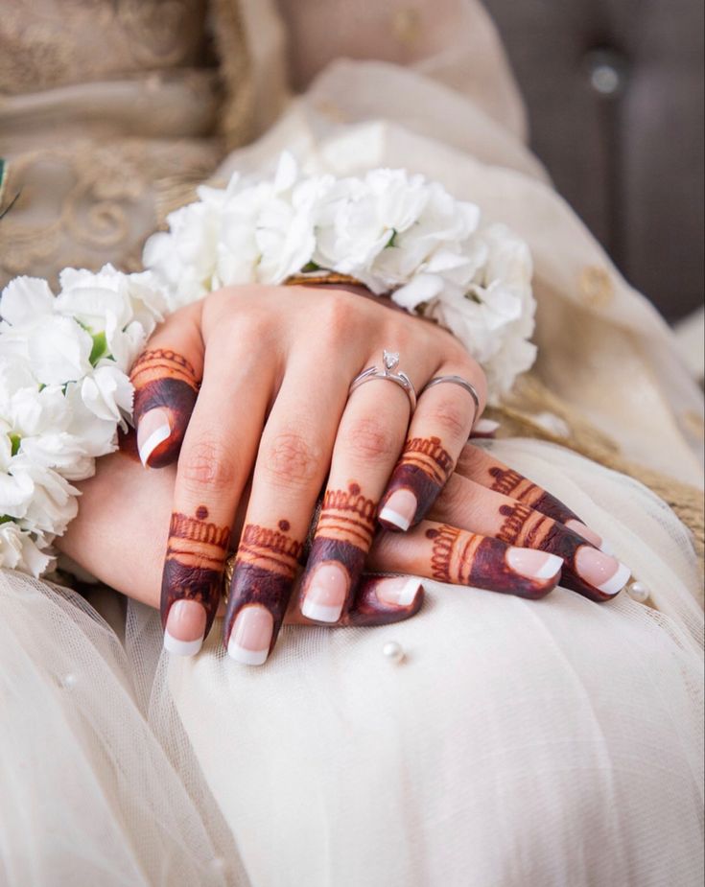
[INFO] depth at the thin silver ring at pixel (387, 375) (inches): 16
